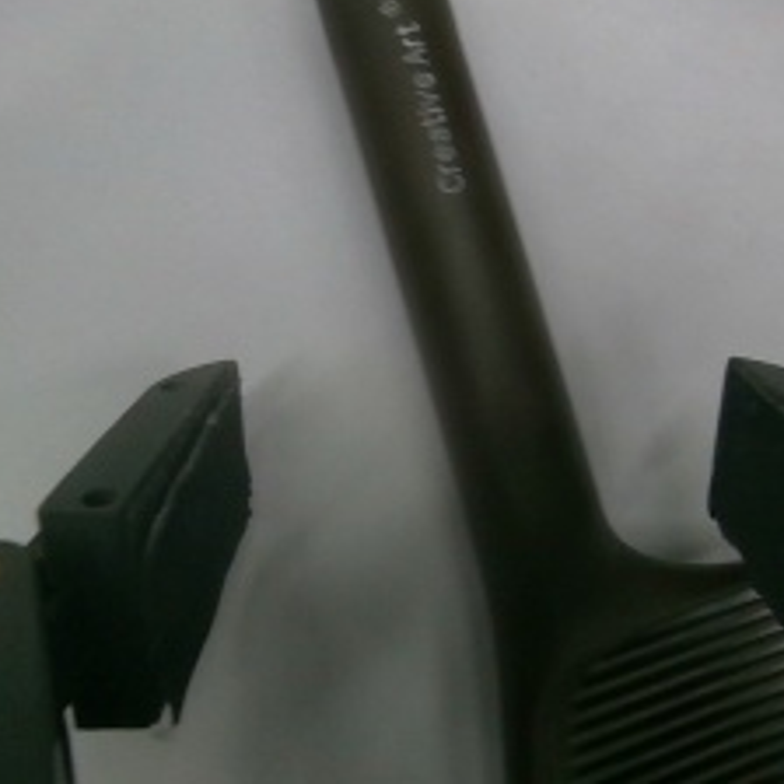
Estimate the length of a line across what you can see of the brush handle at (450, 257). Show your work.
Actual span ≈ 1.7 cm
Edges: (399, 273), (516, 238)
Apparent span = √((516 − 399)² + (273 − 238)²) = 122 px
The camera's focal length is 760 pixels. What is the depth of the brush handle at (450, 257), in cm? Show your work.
Depth = focal length × actual span ÷ apparent span = 760 × 1.7 ÷ 122 = 10.6 cm
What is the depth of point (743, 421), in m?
0.088
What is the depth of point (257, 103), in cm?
12.2
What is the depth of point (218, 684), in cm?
10.9
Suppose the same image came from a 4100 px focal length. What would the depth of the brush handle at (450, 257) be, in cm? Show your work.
Depth = focal length × actual span ÷ apparent span = 4100 × 1.7 ÷ 122 = 57.1 cm
